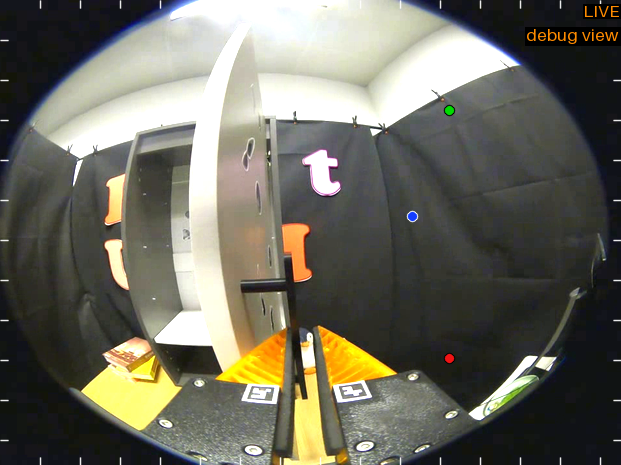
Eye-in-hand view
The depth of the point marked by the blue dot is 942 mm.
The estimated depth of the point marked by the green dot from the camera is 633 mm.
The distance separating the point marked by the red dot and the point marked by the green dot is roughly 1290 mm.
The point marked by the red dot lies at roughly 647 mm from the camera.
